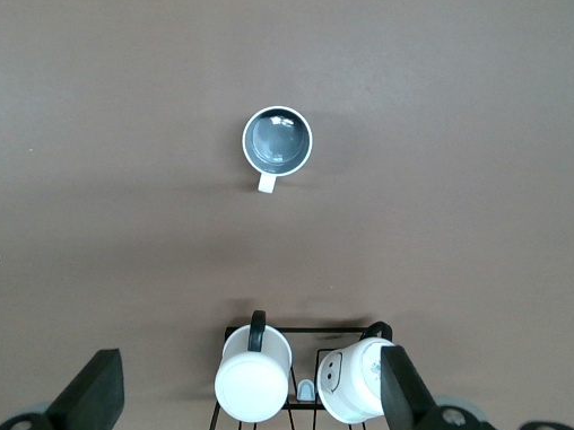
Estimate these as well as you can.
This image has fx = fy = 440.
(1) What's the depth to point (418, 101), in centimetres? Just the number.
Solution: 58.6
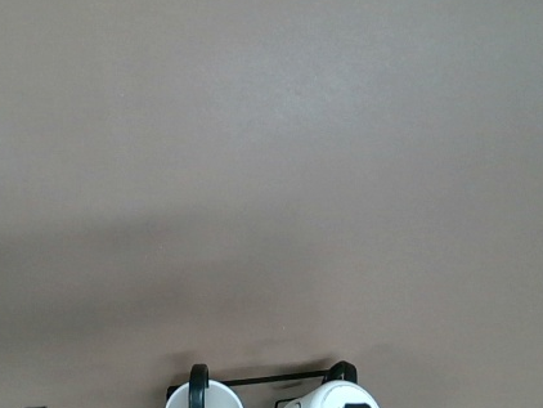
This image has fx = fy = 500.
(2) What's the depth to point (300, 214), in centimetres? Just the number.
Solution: 60.3
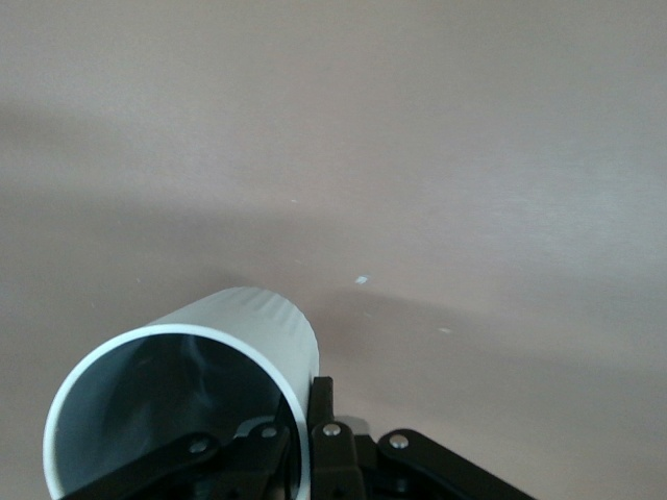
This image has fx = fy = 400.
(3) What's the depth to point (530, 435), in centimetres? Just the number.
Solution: 28.0
